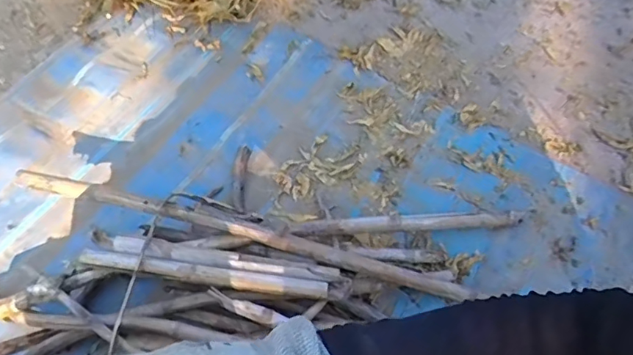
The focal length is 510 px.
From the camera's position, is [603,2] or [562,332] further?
[603,2]

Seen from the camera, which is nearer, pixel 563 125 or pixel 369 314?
pixel 369 314

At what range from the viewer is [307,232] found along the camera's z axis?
81.2 centimetres

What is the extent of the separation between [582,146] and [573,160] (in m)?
0.039

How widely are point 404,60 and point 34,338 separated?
2.921ft

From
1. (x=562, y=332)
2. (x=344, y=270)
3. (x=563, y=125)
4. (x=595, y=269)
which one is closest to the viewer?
(x=562, y=332)

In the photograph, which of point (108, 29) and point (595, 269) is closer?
point (595, 269)

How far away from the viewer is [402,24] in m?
1.233

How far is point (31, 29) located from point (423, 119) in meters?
0.890

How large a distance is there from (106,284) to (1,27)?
71.2 centimetres

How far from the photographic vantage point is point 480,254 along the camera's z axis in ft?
2.835

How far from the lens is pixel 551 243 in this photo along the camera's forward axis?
2.967 ft

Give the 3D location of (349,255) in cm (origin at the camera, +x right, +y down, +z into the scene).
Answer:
(5.1, 12.0, 78.0)

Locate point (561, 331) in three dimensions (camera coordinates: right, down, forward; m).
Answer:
(0.156, 0.098, 0.324)

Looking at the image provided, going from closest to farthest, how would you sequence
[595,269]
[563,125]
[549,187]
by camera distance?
[595,269]
[549,187]
[563,125]

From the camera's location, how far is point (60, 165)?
929 mm

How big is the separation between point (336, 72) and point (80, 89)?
534mm

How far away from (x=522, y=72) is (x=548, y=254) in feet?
1.557

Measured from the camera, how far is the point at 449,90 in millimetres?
1112

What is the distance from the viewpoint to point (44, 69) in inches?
41.96

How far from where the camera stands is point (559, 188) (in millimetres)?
971

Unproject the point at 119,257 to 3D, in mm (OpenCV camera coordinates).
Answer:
(-279, 113, 721)

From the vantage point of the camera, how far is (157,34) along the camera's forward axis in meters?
1.155
